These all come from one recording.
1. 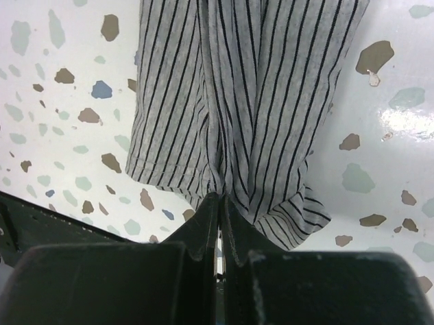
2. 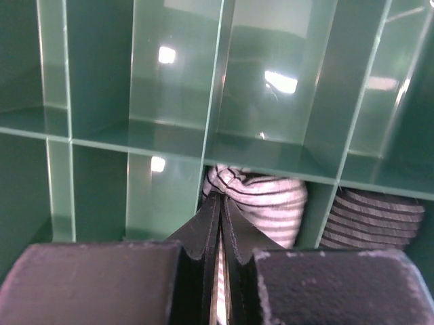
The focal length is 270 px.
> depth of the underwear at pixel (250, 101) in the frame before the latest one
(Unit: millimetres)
144 mm from the camera.
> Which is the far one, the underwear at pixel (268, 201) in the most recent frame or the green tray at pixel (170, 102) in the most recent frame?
I think the green tray.
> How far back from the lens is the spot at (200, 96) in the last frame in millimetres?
It's roughly 171 mm from the lens.
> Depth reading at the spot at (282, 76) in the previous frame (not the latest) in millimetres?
About 135 mm.
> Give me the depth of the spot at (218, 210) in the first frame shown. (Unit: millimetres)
It's 118 mm away.
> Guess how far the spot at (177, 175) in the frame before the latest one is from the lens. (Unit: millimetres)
Close to 186 mm.
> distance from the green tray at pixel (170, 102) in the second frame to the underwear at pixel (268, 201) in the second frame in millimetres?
They're about 91 mm apart.
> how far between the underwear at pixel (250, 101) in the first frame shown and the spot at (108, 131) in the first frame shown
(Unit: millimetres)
Estimated: 114 mm.
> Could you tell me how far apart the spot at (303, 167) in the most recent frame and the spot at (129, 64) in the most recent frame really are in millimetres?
roughly 122 mm
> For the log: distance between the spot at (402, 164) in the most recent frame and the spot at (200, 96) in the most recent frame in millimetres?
129 mm
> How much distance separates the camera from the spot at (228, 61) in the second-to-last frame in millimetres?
That's 134 mm.
